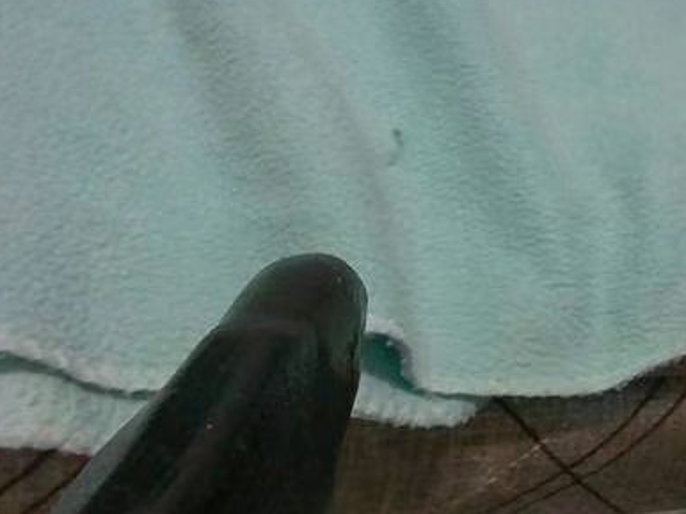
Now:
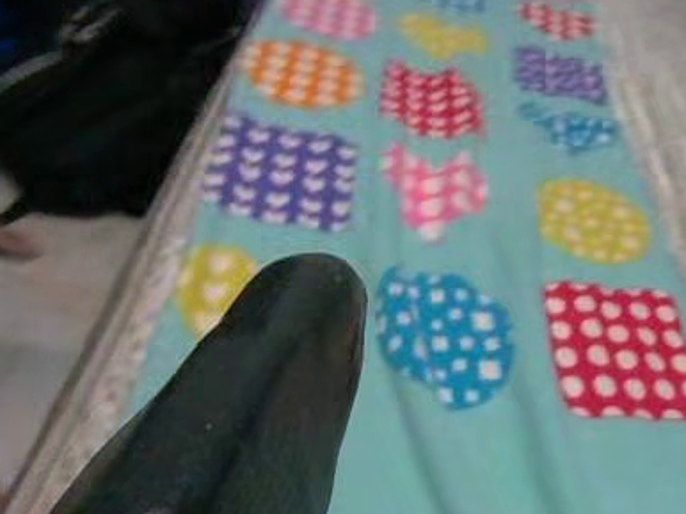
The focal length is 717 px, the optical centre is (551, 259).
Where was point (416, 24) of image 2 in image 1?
out of view
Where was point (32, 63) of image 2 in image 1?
out of view
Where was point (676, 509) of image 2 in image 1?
[635, 30]
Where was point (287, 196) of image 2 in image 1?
out of view
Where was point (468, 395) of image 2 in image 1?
out of view
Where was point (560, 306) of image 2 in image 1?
out of view
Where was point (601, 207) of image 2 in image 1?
out of view
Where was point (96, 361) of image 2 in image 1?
out of view
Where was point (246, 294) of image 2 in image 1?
on the gripper
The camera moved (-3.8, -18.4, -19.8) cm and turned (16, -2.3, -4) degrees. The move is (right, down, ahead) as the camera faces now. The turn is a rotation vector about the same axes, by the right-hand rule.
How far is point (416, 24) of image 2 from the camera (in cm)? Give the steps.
Same point in image 1: out of view, so can't triangulate
Estimated depth ≈ 94.5 cm
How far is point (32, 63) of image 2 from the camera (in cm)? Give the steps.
Same point in image 1: out of view, so can't triangulate
Estimated depth ≈ 102.6 cm
